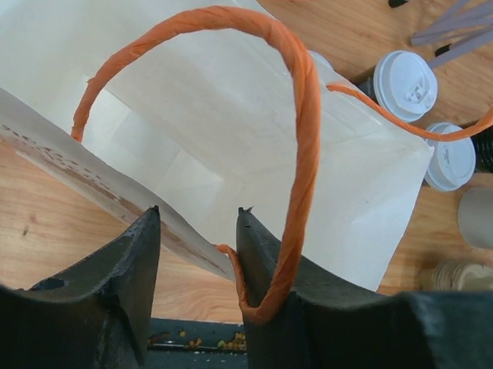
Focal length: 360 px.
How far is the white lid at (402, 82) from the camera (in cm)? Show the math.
Real span ≈ 8.7 cm
Opposite edges: (380, 60), (429, 110)
Span in the image = √((429 - 380)² + (110 - 60)²) = 70 px
Depth = focal length × real span / span in the image = 360 × 8.7 / 70 = 44.7 cm
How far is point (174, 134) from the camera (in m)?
0.405
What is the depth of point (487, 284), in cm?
51.0
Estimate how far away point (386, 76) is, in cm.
41.8
